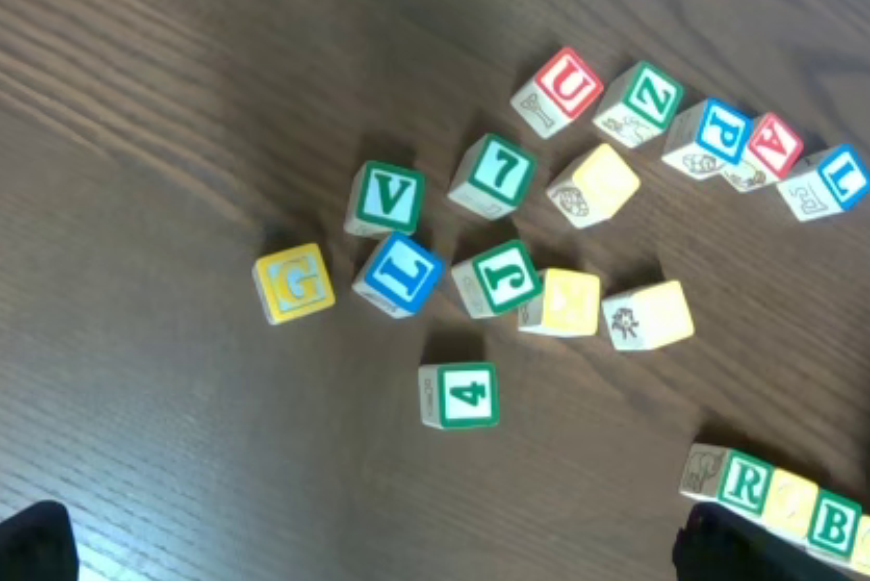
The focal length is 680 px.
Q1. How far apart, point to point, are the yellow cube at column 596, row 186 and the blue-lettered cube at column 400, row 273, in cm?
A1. 11.6 cm

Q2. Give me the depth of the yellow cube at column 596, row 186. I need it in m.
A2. 0.349 m

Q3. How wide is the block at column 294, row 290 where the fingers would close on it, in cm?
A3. 3.2 cm

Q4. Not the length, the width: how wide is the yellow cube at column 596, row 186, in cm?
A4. 4.0 cm

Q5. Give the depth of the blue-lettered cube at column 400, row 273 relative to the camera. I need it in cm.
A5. 32.2 cm

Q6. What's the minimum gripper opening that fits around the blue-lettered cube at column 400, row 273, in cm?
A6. 3.2 cm

